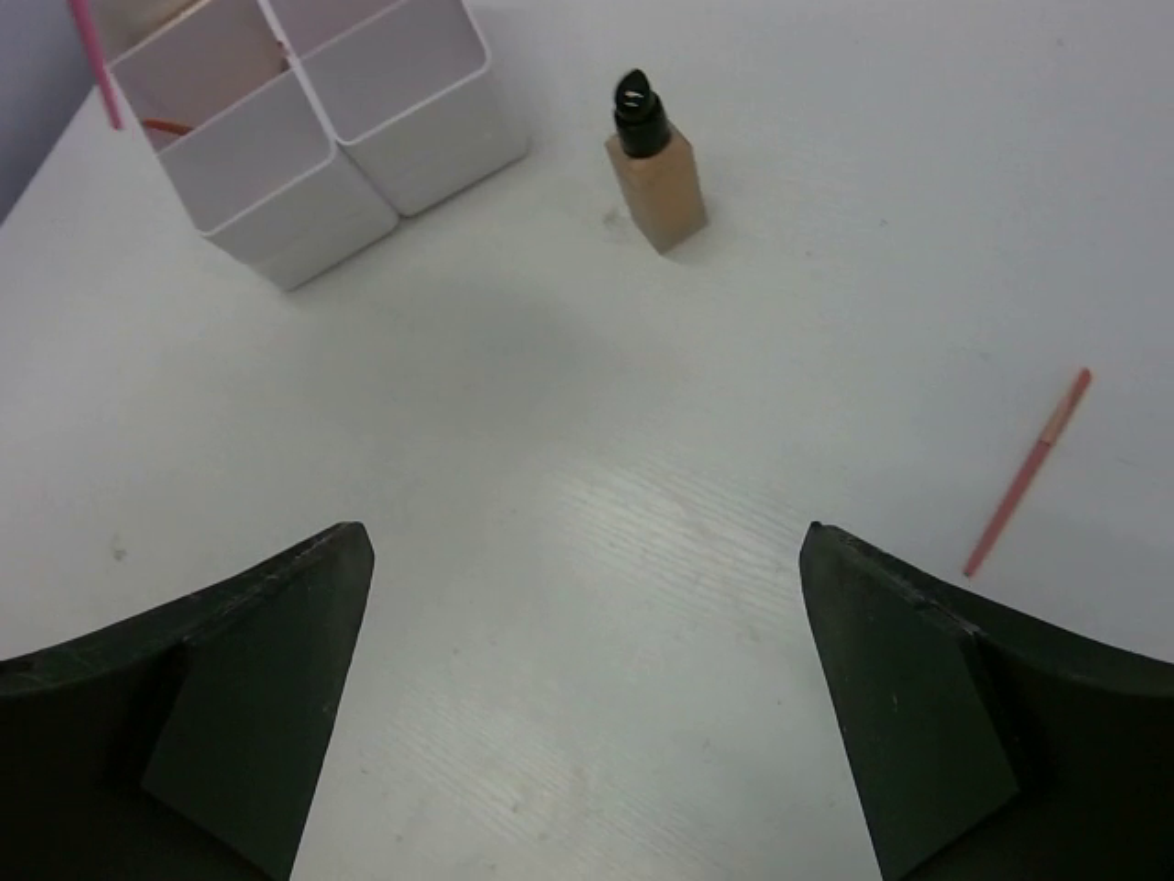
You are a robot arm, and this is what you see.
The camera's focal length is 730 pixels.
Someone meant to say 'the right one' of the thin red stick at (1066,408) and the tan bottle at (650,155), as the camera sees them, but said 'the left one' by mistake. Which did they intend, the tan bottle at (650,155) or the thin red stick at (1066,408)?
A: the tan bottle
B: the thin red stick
B
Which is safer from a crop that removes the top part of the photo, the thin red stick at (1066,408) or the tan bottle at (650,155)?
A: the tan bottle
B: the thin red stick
B
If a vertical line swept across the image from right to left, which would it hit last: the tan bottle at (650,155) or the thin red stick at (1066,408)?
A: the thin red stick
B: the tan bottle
B
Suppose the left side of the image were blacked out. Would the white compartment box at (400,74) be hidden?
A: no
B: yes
B
